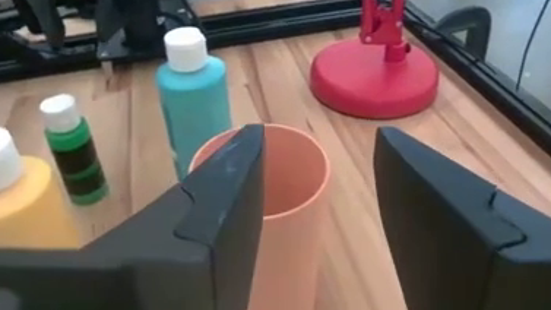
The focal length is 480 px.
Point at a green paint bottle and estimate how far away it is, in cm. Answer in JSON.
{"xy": [70, 141], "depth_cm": 38.3}
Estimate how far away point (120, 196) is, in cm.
42.5
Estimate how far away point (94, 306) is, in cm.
3.4
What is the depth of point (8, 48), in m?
0.59
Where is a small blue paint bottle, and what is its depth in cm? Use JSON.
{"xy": [190, 75], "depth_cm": 32.6}
